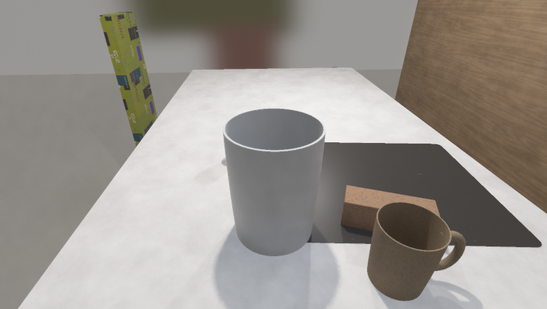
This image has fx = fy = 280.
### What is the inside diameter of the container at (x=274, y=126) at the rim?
12cm.

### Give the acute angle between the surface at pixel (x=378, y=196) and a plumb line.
90°.

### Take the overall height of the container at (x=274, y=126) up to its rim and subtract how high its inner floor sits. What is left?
16cm.

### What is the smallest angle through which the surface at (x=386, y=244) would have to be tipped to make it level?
89°.

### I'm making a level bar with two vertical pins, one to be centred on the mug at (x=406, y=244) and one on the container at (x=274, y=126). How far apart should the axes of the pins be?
17cm.

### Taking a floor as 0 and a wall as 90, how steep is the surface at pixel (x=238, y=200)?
88°.

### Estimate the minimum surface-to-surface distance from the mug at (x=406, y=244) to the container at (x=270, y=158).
7cm.

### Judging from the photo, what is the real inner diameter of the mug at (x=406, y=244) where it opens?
7cm.

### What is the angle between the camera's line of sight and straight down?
60°.

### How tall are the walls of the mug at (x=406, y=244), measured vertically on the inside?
8cm.

